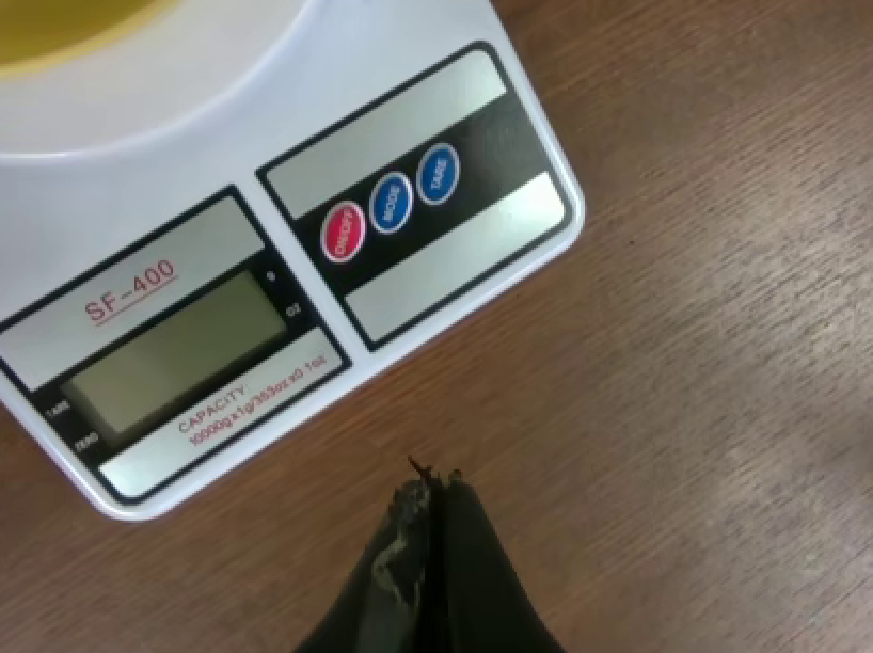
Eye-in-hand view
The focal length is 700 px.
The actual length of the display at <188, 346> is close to 51 millimetres.
